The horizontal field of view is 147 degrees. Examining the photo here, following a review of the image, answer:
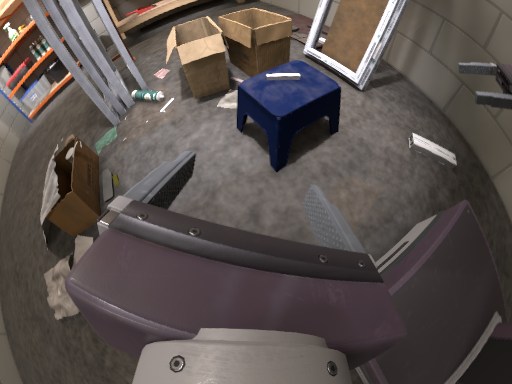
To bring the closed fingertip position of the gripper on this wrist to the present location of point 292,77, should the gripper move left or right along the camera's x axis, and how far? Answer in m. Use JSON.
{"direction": "right", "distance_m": 0.104}

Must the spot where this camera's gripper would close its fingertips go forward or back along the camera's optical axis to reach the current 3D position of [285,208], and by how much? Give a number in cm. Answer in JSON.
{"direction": "forward", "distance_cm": 37.0}

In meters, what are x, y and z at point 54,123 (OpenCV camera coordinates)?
(-1.705, -0.580, 0.992)

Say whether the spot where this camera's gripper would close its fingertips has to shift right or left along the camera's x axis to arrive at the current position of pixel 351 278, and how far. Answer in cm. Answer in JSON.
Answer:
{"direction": "right", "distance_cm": 4.1}

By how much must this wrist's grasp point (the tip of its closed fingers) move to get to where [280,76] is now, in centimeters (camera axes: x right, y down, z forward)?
(7.1, -30.3, 29.2)

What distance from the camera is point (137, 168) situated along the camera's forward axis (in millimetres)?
664

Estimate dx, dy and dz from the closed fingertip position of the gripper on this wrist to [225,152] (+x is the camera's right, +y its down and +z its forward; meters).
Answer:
(-0.097, -0.120, 0.463)

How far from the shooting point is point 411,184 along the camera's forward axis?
1.780ft

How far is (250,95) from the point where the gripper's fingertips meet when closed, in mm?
373

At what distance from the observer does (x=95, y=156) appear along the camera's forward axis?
690 millimetres

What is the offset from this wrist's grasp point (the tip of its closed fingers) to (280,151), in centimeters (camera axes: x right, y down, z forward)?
(7.1, -9.9, 34.9)

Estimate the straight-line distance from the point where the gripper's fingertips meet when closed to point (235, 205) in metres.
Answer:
0.394

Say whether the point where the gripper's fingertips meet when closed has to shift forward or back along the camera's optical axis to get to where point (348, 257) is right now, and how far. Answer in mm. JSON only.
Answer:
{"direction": "back", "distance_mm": 107}

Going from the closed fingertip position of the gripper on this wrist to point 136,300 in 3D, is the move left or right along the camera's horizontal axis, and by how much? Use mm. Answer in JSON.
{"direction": "left", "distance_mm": 24}

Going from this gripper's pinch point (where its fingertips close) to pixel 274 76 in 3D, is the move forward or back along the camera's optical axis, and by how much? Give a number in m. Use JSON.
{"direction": "forward", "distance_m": 0.293}

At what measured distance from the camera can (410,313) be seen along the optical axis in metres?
0.212

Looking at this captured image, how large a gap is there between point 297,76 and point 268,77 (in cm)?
8.0

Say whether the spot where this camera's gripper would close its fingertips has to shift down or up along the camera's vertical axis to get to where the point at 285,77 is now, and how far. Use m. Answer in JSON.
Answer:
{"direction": "up", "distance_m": 0.302}
